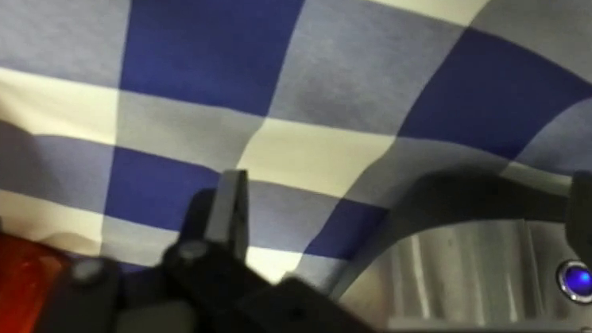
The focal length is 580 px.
Question: Tell me if the spot at (x=138, y=296) is farther away than the round blue button at pixel (x=578, y=281).
a. No
b. Yes
Answer: a.

Question: the depth at the spot at (x=370, y=72)?
a. 80 mm
b. 152 mm
Answer: b.

Question: farther from camera: the spot at (x=361, y=104) or the spot at (x=253, y=165)?
a. the spot at (x=253, y=165)
b. the spot at (x=361, y=104)
Answer: a.

Question: Estimate depth: the spot at (x=522, y=162).
a. 303 mm
b. 175 mm
c. 101 mm
d. 58 mm
Answer: b.

Question: Any idea how far the round blue button at pixel (x=578, y=281) is from the spot at (x=361, y=104)?
a. 38 mm
b. 73 mm
c. 140 mm
d. 268 mm
Answer: b.

Question: What distance is the spot at (x=326, y=145) from the camera at?
a. 178 mm
b. 308 mm
Answer: a.

